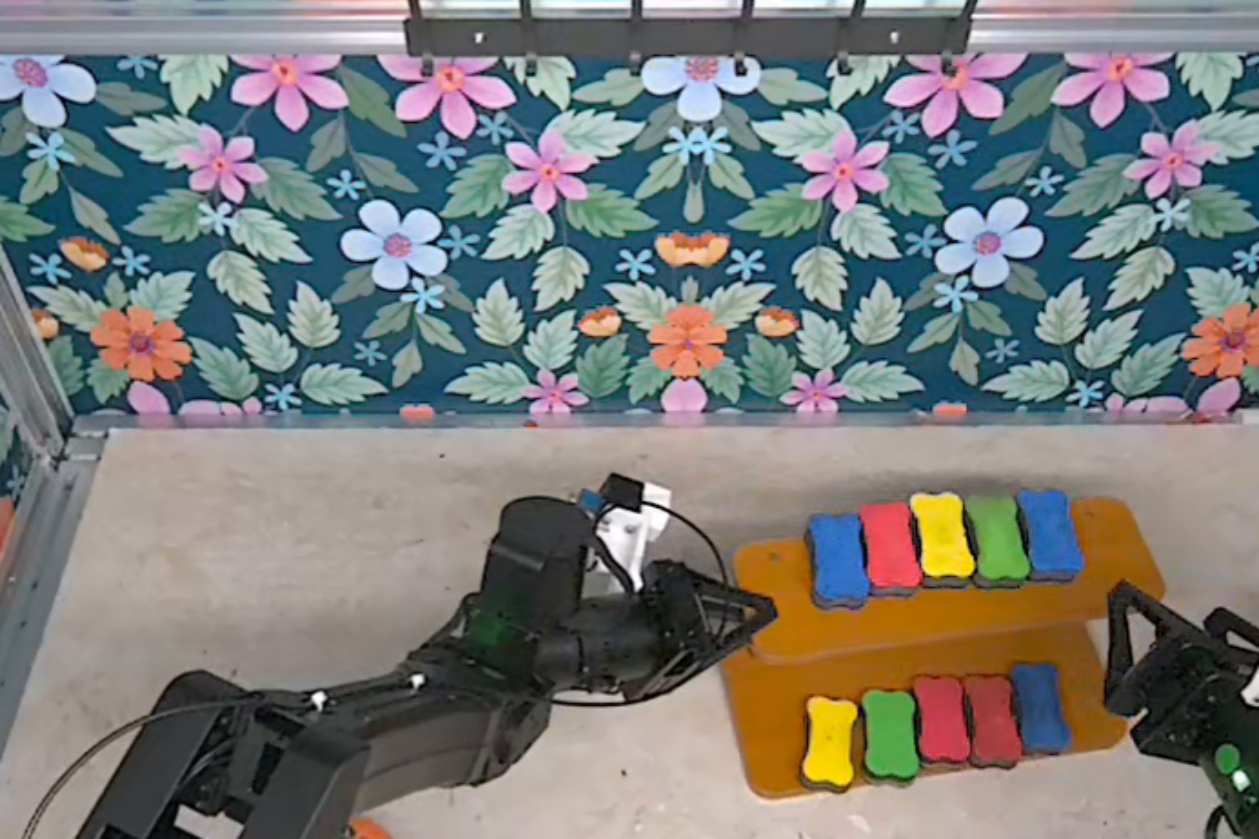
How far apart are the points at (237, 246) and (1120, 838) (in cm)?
84.3
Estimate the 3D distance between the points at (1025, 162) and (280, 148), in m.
0.596
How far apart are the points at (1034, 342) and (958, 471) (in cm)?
13.8
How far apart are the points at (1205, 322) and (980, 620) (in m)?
0.455
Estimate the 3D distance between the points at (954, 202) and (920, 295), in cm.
9.7
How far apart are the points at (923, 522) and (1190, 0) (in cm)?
42.9
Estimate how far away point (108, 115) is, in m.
1.025
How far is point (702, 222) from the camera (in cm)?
111.0
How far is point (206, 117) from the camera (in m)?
1.033
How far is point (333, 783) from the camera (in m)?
0.542
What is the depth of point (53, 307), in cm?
117.6
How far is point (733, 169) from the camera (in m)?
1.076
